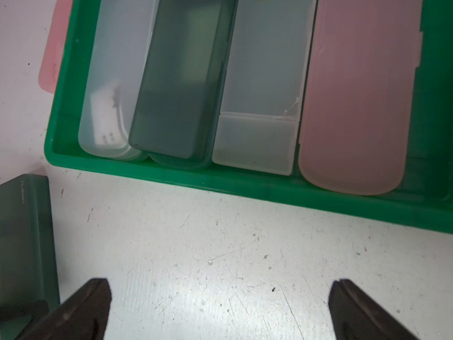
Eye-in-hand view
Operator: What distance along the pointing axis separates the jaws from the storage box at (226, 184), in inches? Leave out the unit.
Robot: 3.2
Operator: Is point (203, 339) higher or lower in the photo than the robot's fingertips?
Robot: lower
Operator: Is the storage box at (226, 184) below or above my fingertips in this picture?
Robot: above
